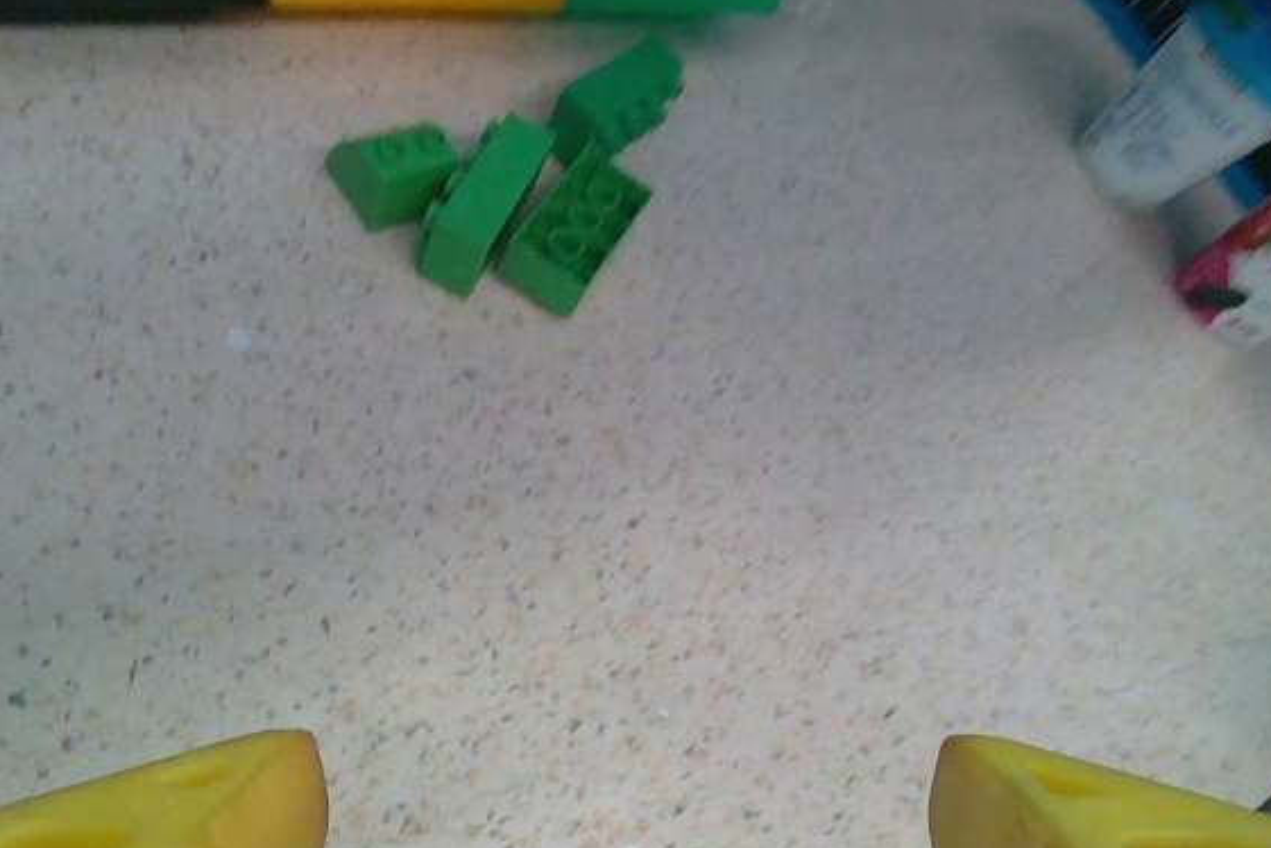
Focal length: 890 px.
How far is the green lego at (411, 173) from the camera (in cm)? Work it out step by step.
Real size ≈ 4.1 cm
Edges: (342, 190), (456, 163)
Apparent size = √((456 - 342)² + (190 - 163)²) = 117 px
Distance from the camera = focal length × real size / apparent size = 890 × 4.1 / 117 = 31.2 cm
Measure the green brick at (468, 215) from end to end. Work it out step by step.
Real size ≈ 6.7 cm
Edges: (431, 281), (523, 122)
Apparent size = √((523 - 431)² + (281 - 122)²) = 184 px
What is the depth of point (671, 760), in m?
0.266
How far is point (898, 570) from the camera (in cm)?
33.3
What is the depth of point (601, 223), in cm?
32.3
